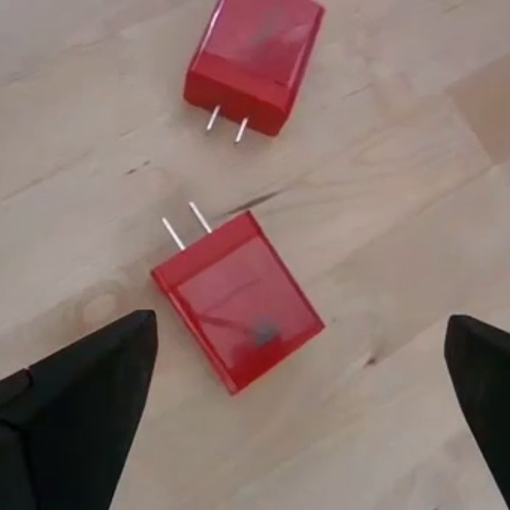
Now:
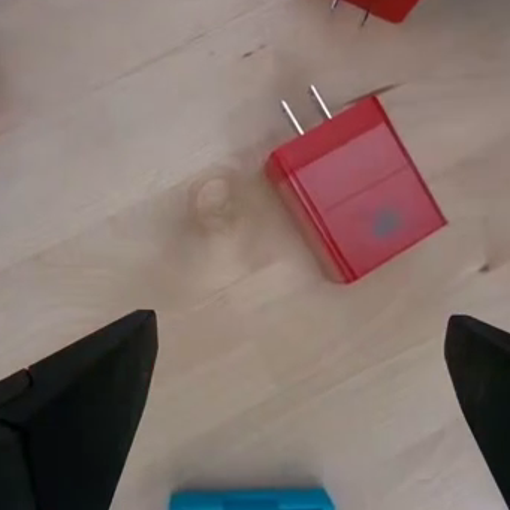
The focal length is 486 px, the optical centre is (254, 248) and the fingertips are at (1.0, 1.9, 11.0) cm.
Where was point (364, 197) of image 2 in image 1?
[243, 309]
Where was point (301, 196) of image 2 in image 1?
[182, 312]
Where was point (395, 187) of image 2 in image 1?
[272, 297]
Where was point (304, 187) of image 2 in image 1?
[186, 302]
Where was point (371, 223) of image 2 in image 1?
[251, 333]
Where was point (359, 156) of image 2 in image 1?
[236, 269]
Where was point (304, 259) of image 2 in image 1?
[193, 371]
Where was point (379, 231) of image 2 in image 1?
[259, 340]
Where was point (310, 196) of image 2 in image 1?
[191, 310]
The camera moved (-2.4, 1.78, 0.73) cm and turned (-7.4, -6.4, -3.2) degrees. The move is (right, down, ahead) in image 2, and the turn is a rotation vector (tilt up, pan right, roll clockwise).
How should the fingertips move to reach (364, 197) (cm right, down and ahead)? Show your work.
Match in image 1: (243, 309)
Lens distortion: small
Without the rotation = (243, 309) rotated by (7.4, 6.4, 3.2) degrees = (296, 247)
Shift in x = 296 - 364 = -68 px
Pixels from centre = 296 - 254 = 42 px
Depth = (focal length × move right - pixels from centre × move ahead) / shift = (486 × (-2.4) - 42 × 0.73) / (-68) = (-1166.4 - 30.66) / (-68) = -1197.06 / (-68) = 17.6 cm
Right of the camera = (x - centre x) × depth / focal length = (364 - 254) × 17.6 / 486 = 4.0 cm
Down from the camera = (y - centre y) × depth / focal length = (197 - 248) × 17.6 / 486 = -1.8 cm
From the fingertips = (right, down, depth) - fingertips = (4.0, -1.8, 17.6) - (1.0, 1.9, 11.0) = (3.0, -3.7, 6.6) cm
Between the fingers? no
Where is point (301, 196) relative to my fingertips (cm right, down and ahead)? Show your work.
Match in image 1: (182, 312)
Lens distortion: small
Without the rotation = (182, 312) rotated by (7.4, 6.4, 3.2) degrees = (236, 246)
Shift in x = 236 - 301 = -65 px
Pixels from centre = 236 - 254 = -18 px
Depth = (focal length × move right - pixels from centre × move ahead) / shift = (486 × (-2.4) - (-18) × 0.73) / (-65) = (-1166.4 - (-13.14)) / (-65) = -1153.26 / (-65) = 17.7 cm
Right of the camera = (x - centre x) × depth / focal length = (301 - 254) × 17.7 / 486 = 1.7 cm
Down from the camera = (y - centre y) × depth / focal length = (196 - 248) × 17.7 / 486 = -1.9 cm
From the fingertips = (right, down, depth) - fingertips = (1.7, -1.9, 17.7) - (1.0, 1.9, 11.0) = (0.7, -3.8, 6.7) cm
Between the fingers? no
